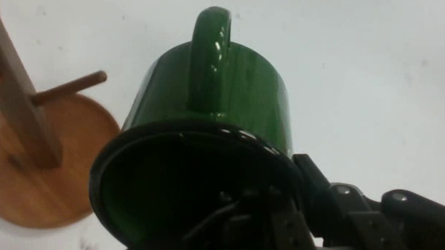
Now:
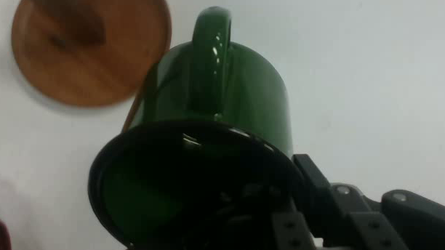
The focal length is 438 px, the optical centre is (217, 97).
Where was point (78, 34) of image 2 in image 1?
[39, 158]
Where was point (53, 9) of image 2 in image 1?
[27, 135]
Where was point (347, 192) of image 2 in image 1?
on the gripper
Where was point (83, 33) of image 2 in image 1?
[44, 157]
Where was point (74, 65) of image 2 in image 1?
[27, 185]
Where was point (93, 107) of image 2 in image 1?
[37, 228]
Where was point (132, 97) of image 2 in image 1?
[77, 221]
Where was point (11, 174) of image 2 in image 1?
out of view
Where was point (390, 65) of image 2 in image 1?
hidden
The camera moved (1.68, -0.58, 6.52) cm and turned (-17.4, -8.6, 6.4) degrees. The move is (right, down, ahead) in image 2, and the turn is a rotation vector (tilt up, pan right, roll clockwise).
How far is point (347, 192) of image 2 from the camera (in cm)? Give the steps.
In image 1: it moves with the camera, so can't triangulate
Depth ≈ 13.7 cm
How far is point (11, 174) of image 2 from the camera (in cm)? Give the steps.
In image 1: out of view, so can't triangulate
Depth ≈ 40.8 cm
